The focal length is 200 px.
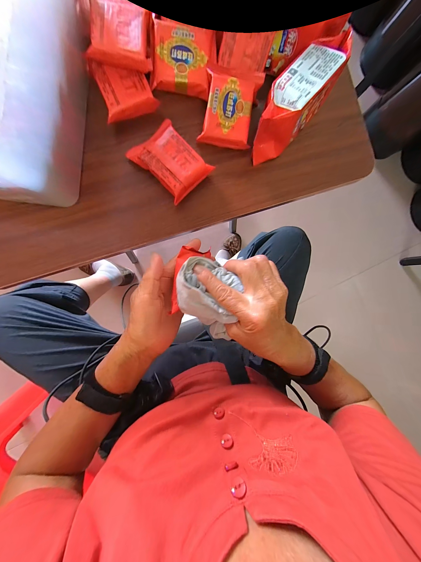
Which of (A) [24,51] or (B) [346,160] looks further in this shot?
(B) [346,160]

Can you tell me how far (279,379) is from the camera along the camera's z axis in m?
0.296

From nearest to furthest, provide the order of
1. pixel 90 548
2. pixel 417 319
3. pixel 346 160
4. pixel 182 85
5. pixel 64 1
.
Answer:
pixel 90 548, pixel 64 1, pixel 182 85, pixel 346 160, pixel 417 319

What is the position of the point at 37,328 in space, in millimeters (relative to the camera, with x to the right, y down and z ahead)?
(-313, 85, 359)

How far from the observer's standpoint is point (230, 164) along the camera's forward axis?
0.276 meters

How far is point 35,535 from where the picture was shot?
0.512 feet

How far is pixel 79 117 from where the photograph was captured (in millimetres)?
232

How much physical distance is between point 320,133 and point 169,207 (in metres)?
0.254

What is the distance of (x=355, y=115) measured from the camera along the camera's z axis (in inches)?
11.79

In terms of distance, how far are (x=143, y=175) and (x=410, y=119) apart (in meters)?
1.205

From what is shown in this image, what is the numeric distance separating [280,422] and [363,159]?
0.381 metres

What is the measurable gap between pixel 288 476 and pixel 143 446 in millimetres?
135

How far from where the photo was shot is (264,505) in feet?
0.480

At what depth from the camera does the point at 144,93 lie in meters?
0.241

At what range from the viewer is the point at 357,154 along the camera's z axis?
301 mm

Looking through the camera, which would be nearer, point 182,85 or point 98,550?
point 98,550

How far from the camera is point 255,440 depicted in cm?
20.6

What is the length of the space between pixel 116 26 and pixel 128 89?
0.052m

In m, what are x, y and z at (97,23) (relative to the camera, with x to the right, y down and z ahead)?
(-0.120, -0.274, 0.211)

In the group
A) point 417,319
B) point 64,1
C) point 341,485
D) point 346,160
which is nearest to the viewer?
point 341,485

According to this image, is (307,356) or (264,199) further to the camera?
(264,199)

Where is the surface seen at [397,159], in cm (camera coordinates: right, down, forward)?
(85.2, -55.2, 90.2)

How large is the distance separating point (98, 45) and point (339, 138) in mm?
330
